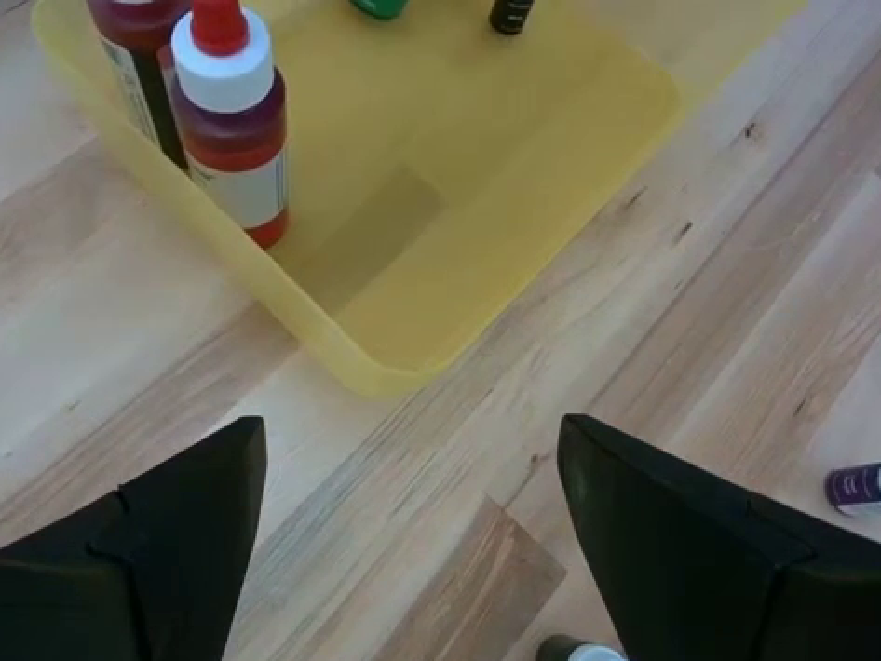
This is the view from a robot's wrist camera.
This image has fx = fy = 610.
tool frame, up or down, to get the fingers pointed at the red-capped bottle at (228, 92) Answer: up
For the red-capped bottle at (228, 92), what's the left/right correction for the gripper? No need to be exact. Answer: left 5cm
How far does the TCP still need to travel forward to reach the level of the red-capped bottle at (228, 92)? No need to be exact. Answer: 8cm
